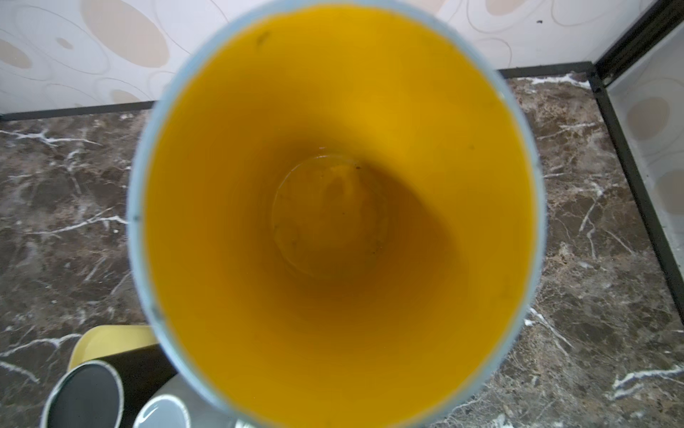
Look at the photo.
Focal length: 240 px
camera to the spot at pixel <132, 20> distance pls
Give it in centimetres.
Approximately 35.0 centimetres.

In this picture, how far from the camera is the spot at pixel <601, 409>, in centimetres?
The camera is 25.2 centimetres from the spot at pixel <601, 409>.

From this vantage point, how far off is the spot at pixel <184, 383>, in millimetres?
I'd estimate 215 millimetres.

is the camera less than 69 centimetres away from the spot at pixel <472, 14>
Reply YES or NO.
YES

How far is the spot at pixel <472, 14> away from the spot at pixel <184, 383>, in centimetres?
The distance is about 53.4 centimetres.

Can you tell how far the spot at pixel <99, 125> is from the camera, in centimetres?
The spot at pixel <99, 125> sits about 44.9 centimetres away.

